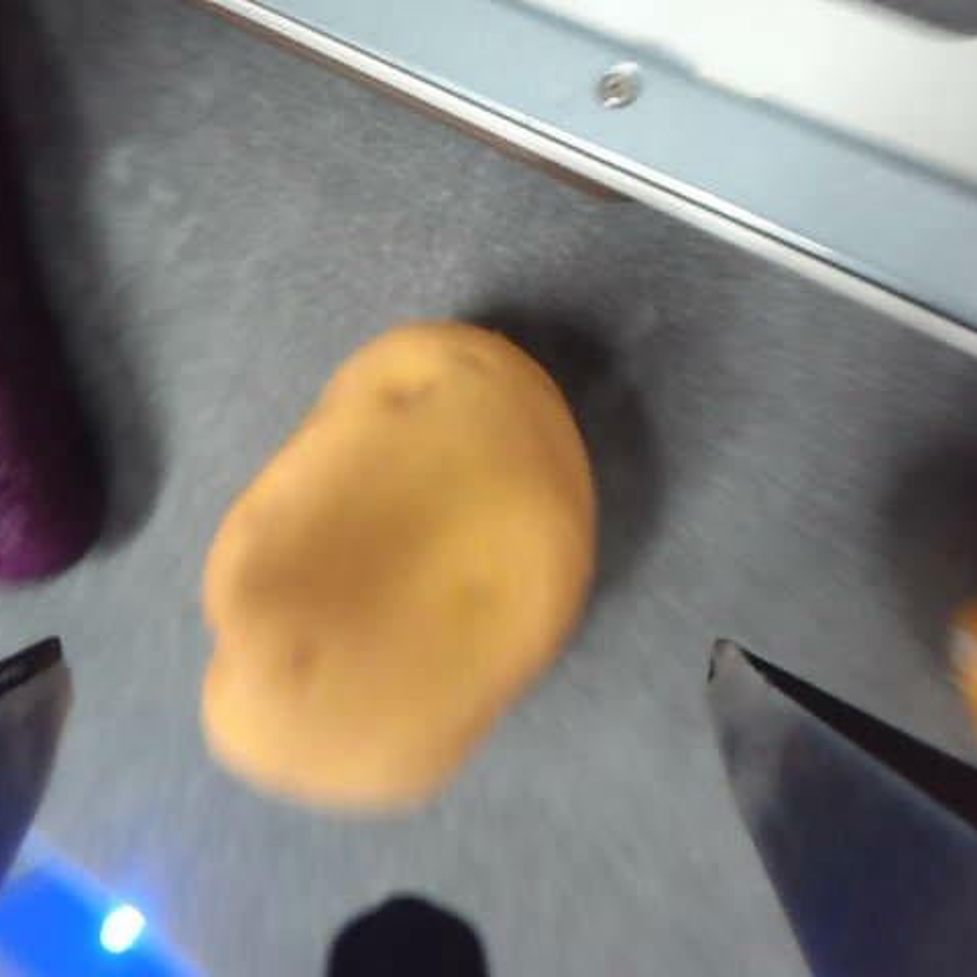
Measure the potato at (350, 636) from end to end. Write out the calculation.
Real size ≈ 8.9 cm
Endpoints: (243, 776), (548, 379)
Apparent size = √((548 − 243)² + (776 − 379)²) = 501 px
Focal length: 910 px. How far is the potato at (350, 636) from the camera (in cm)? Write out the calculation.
Distance from the camera = focal length × real size / apparent size = 910 × 8.9 / 501 = 16.2 cm
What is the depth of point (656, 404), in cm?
19.0
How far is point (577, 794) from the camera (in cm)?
19.3
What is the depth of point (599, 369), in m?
0.193
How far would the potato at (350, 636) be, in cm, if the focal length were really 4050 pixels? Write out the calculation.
Distance from the camera = focal length × real size / apparent size = 4050 × 8.9 / 501 = 71.9 cm
